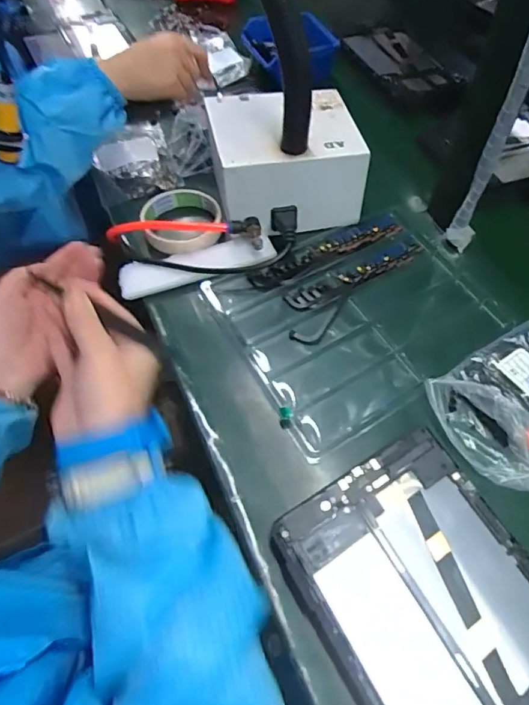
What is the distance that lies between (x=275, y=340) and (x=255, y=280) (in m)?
0.080

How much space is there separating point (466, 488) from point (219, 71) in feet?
2.385

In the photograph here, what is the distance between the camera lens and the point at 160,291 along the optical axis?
513 mm

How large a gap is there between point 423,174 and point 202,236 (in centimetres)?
38.6

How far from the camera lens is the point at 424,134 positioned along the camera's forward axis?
69.5 centimetres

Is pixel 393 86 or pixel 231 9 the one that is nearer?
pixel 393 86

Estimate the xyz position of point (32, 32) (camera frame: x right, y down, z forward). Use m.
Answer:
(-0.361, -0.520, 0.798)

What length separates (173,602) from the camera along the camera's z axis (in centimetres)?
29.5

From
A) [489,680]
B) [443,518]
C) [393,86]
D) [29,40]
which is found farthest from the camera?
[29,40]

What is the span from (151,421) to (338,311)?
0.770 feet

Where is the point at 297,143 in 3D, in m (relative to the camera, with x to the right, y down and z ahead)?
(0.038, -0.215, 0.462)

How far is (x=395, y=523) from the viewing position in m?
0.356

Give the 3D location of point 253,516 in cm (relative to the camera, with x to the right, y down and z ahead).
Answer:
(-0.3, 13.0, 39.5)

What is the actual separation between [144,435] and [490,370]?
0.323 meters

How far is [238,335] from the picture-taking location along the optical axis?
481 millimetres

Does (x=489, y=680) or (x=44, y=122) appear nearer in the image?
(x=489, y=680)

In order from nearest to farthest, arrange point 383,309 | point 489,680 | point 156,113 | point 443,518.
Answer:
point 489,680 < point 443,518 < point 383,309 < point 156,113

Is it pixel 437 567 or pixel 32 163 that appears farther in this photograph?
pixel 32 163

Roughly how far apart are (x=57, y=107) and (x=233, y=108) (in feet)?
0.611

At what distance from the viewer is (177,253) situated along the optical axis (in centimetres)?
53.6

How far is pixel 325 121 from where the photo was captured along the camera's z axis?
0.501 meters

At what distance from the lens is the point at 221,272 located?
508 millimetres

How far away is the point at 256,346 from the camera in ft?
1.553
